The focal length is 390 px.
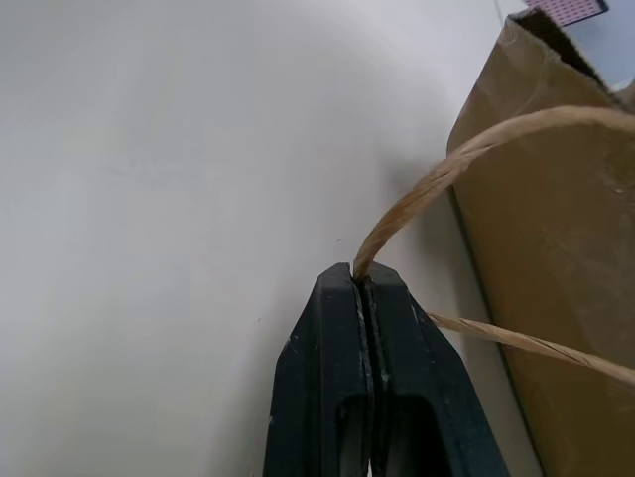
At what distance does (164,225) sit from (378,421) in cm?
8.9

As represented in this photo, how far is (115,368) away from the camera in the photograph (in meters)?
0.098

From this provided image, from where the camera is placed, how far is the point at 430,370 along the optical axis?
6.2 centimetres

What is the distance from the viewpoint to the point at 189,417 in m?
0.102

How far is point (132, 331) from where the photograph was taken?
104 mm

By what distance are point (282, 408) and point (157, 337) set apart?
0.062 metres

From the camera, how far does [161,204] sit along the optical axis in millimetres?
125

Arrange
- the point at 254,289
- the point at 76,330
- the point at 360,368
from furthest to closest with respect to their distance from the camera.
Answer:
1. the point at 254,289
2. the point at 76,330
3. the point at 360,368

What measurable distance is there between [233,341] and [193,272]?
2.4 centimetres

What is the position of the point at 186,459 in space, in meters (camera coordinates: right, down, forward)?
(-0.032, 0.055, 0.098)

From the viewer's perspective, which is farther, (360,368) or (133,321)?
(133,321)

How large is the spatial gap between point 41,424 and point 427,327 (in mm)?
86

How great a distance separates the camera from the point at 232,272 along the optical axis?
5.03 inches

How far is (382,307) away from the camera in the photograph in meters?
0.072

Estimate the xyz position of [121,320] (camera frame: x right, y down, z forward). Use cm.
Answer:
(-5.1, 2.1, 10.4)

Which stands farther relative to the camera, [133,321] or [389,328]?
[133,321]

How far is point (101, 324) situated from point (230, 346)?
0.116ft

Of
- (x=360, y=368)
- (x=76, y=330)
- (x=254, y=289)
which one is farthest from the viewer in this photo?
(x=254, y=289)

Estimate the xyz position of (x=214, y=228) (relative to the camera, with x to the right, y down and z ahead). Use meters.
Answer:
(-0.033, -0.004, 0.132)

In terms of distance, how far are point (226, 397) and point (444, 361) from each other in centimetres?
6.9

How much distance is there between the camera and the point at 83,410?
92 mm

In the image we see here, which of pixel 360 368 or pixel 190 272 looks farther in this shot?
pixel 190 272

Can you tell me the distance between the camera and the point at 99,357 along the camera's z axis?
9.8 centimetres
